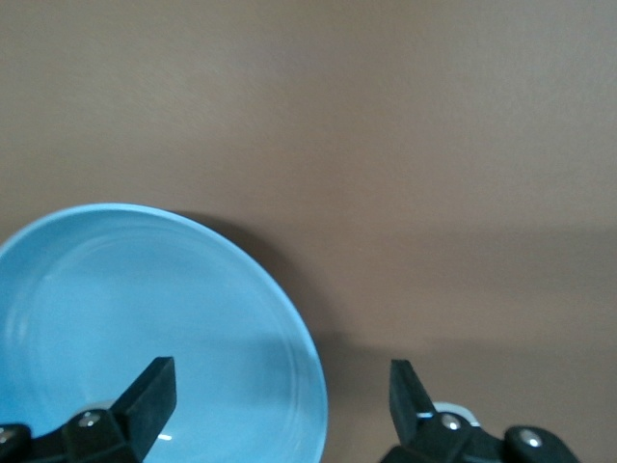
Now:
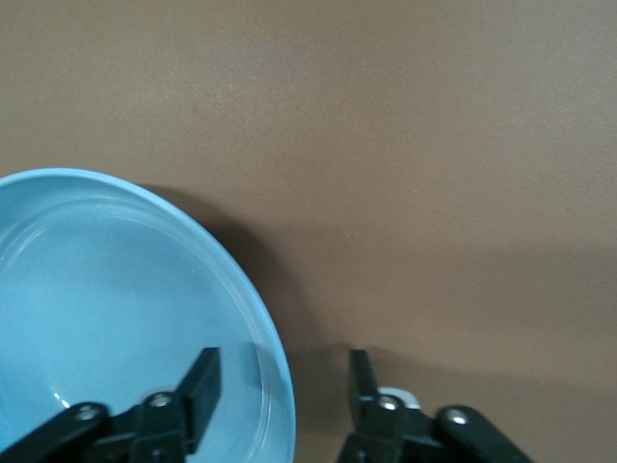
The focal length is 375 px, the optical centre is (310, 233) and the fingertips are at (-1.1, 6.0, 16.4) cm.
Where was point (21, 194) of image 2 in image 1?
[68, 225]
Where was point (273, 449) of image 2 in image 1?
[306, 421]
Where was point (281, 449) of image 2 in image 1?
[315, 422]
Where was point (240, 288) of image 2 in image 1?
[266, 289]
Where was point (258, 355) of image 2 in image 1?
[286, 342]
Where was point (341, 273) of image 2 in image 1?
[358, 270]
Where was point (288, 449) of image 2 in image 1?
[321, 423]
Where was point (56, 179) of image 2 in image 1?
[101, 212]
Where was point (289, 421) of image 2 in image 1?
[321, 395]
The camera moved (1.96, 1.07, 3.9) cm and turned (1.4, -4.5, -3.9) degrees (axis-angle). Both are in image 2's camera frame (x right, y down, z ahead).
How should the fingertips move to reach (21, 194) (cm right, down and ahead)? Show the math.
In image 1: (68, 225)
Lens distortion: small
Without the rotation = (68, 225) rotated by (-1.4, 4.5, 3.9) degrees = (109, 220)
Parallax in x = 109 − 21 = 88 px
Pixels from centre = 109 − 310 = -201 px
Depth = (focal length × move right − pixels from centre × move ahead) / parallax = (375 × 1.96 − (-201) × 3.9) / 88 = (735 − (-783.9)) / 88 = 1518.9 / 88 = 17.3 cm
Right of the camera ≈ -13.5 cm
Down from the camera ≈ -1.8 cm
From the fingertips = (right, down, depth) − fingertips = (-13.5, -1.8, 17.3) − (-1.1, 6.0, 16.4) = (-12.4, -7.8, 0.9) cm
Would the fingertips close on that exact spot? no
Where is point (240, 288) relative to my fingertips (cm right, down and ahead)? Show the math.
In image 1: (266, 289)
Lens distortion: small
Without the rotation = (266, 289) rotated by (-1.4, 4.5, 3.9) degrees = (292, 296)
Parallax in x = 292 − 240 = 52 px
Pixels from centre = 292 − 310 = -18 px
Depth = (focal length × move right − pixels from centre × move ahead) / parallax = (375 × 1.96 − (-18) × 3.9) / 52 = (735 − (-70.2)) / 52 = 805.2 / 52 = 15.5 cm
Right of the camera = (x − centre x) × depth / focal length = (240 − 310) × 15.5 / 375 = -2.9 cm
Down from the camera = (y − centre y) × depth / focal length = (288 − 233) × 15.5 / 375 = 2.3 cm
From the fingertips = (right, down, depth) − fingertips = (-2.9, 2.3, 15.5) − (-1.1, 6.0, 16.4) = (-1.8, -3.7, -0.9) cm
Would the fingertips close on that exact spot? no
